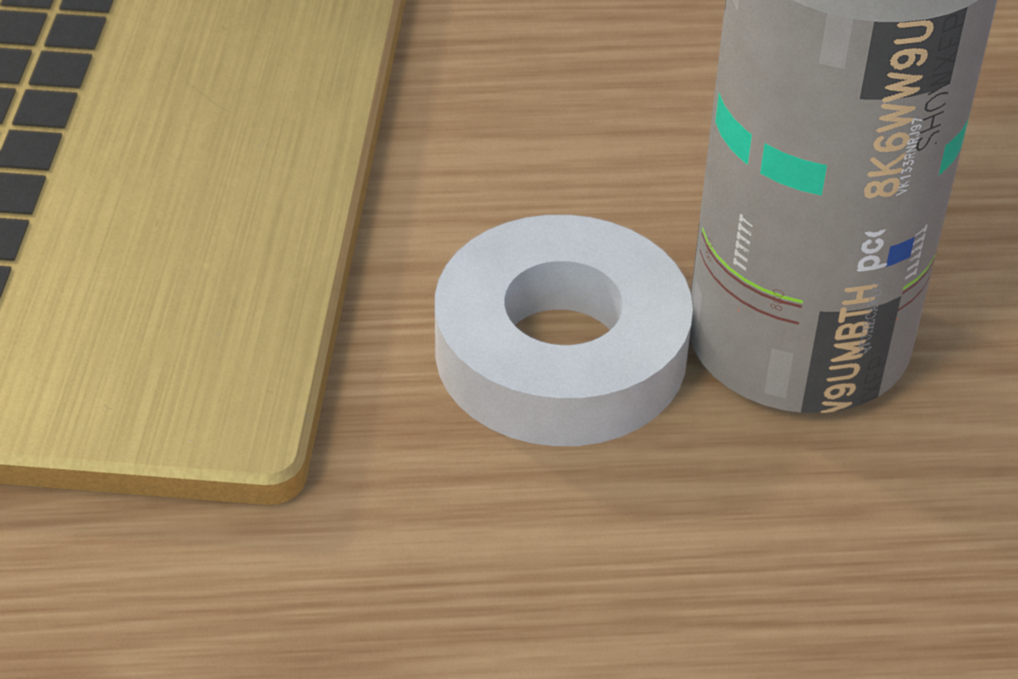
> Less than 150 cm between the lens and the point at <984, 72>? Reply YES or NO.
YES
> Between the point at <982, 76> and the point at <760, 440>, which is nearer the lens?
the point at <760, 440>
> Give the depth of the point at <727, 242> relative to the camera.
48.8 cm
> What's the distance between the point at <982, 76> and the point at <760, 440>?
17.6 cm
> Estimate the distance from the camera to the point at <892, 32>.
42.3 cm
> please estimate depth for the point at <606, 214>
57.5 cm
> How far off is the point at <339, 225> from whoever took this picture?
55.2 cm
